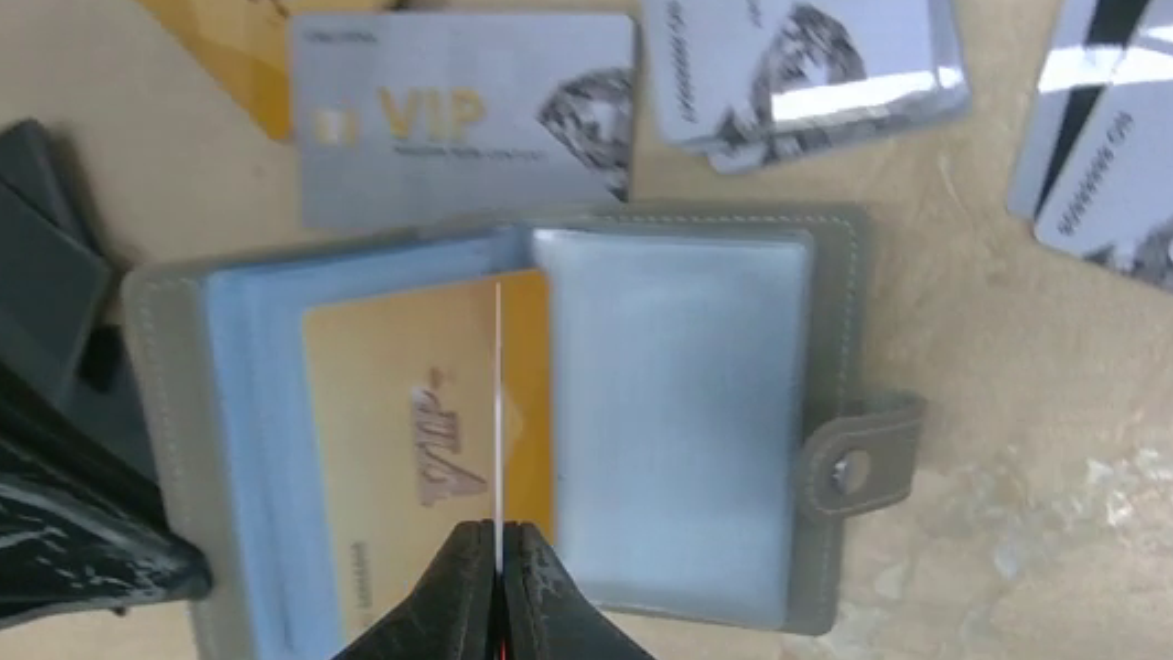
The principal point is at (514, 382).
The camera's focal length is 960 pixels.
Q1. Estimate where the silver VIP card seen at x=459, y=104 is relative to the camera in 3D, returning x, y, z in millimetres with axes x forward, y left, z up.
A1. (232, 13, 67)

